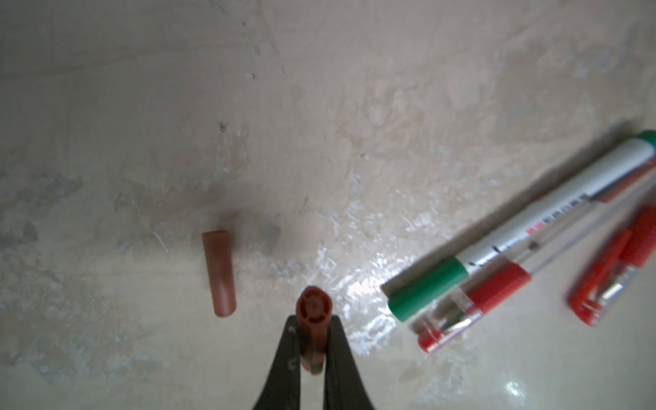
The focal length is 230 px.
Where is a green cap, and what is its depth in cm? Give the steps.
Location: (447, 275)
Edge pixels: (392, 312), (462, 264)
Size in pixels = sqrt((462 - 392)^2 + (312 - 264)^2) = 85 px
Real size ≈ 4.2 cm
Distance from the camera = focal length * real size / size in pixels = 230 * 4.2 / 85 = 11.4 cm
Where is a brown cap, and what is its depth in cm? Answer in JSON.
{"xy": [217, 246], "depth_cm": 10.8}
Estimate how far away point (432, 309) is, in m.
0.13
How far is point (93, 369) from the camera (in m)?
0.14
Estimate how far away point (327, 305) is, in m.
0.08
